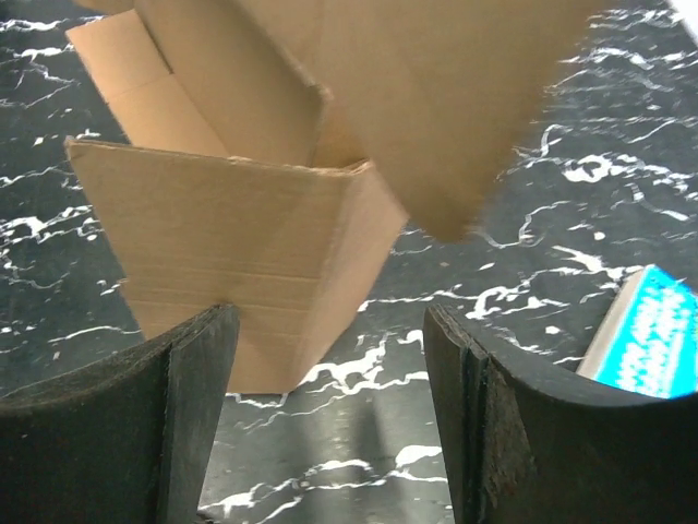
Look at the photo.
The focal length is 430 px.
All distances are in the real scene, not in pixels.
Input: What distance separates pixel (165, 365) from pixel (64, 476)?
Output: 36 millimetres
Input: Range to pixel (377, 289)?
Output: 284 millimetres
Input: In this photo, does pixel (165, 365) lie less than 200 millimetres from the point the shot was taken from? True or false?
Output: true
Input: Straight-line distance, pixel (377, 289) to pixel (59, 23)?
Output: 364 millimetres
